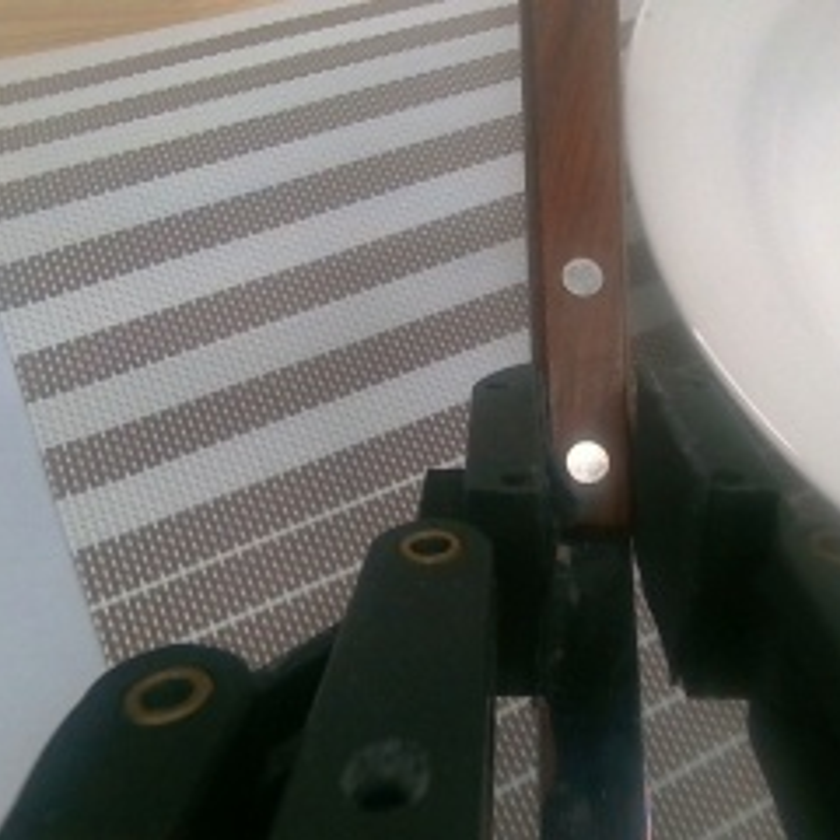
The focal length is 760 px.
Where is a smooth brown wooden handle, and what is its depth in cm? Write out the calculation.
Location: (579, 187)
Endpoints: (528, 267), (623, 264)
Size in pixels = √((623 − 528)² + (267 − 264)²) = 95 px
Real size ≈ 1.3 cm
Depth = focal length × real size / size in pixels = 760 × 1.3 / 95 = 10.4 cm
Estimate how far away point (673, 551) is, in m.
0.082
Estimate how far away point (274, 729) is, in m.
0.062
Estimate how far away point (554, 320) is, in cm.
9.9
